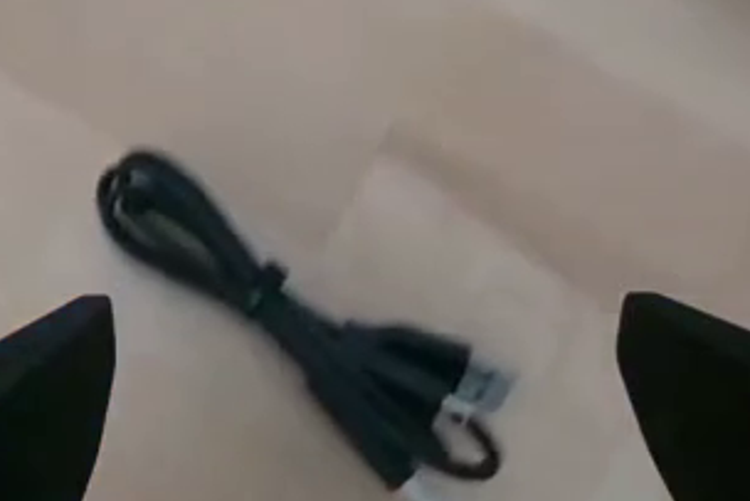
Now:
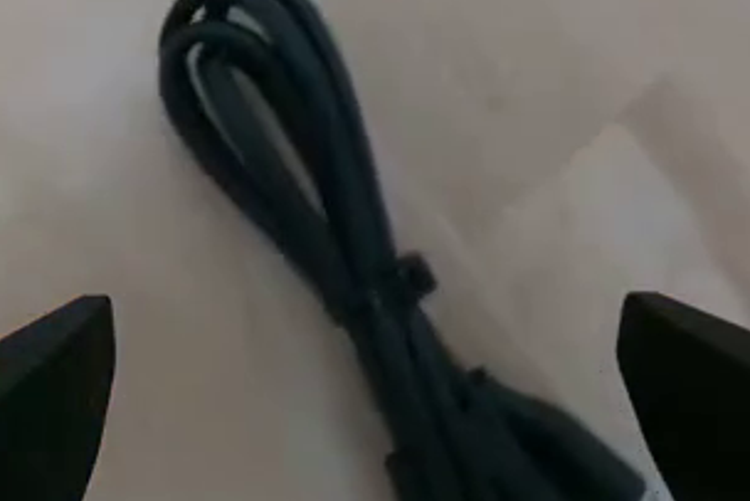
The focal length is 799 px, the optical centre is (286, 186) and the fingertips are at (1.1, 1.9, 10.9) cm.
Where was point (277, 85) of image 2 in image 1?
[163, 202]
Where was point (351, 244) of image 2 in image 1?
[237, 270]
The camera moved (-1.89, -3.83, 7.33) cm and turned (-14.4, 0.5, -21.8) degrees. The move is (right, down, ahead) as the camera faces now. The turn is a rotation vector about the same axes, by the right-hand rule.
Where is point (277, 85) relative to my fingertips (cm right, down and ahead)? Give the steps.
In image 1: (163, 202)
Lens distortion: small
Without the rotation = (163, 202) rotated by (14.4, -0.5, 21.8) degrees = (193, -48)
Disparity in y = -48 − 85 = -133 px
Pixels from centre = -48 − 186 = -234 px
Depth = (focal length × move down − pixels from centre × move ahead) ÷ disparity = (799 × (-3.83) − (-234) × 7.33) ÷ (-133) = (-3060.17 − (-1715.22)) ÷ (-133) = -1344.95 ÷ (-133) = 10.1 cm
Right of the camera = (x − centre x) × depth ÷ focal length = (277 − 286) × 10.1 ÷ 799 = -0.1 cm
Down from the camera = (y − centre y) × depth ÷ focal length = (85 − 186) × 10.1 ÷ 799 = -1.3 cm
From the fingertips = (right, down, depth) − fingertips = (-0.1, -1.3, 10.1) − (1.1, 1.9, 10.9) = (-1.2, -3.2, -0.8) cm
Would closing now pinch that exact spot? no
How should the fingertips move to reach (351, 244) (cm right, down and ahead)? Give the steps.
In image 1: (237, 270)
Lens distortion: small
Without the rotation = (237, 270) rotated by (14.4, -0.5, 21.8) degrees = (240, 47)
Disparity in y = 47 − 244 = -197 px
Pixels from centre = 47 − 186 = -139 px
Depth = (focal length × move down − pixels from centre × move ahead) ÷ disparity = (799 × (-3.83) − (-139) × 7.33) ÷ (-197) = (-3060.17 − (-1018.87)) ÷ (-197) = -2041.3 ÷ (-197) = 10.4 cm
Right of the camera = (x − centre x) × depth ÷ focal length = (351 − 286) × 10.4 ÷ 799 = 0.8 cm
Down from the camera = (y − centre y) × depth ÷ focal length = (244 − 186) × 10.4 ÷ 799 = 0.8 cm
From the fingertips = (right, down, depth) − fingertips = (0.8, 0.8, 10.4) − (1.1, 1.9, 10.9) = (-0.3, -1.1, -0.5) cm
Would closing now pinch that exact spot? maybe
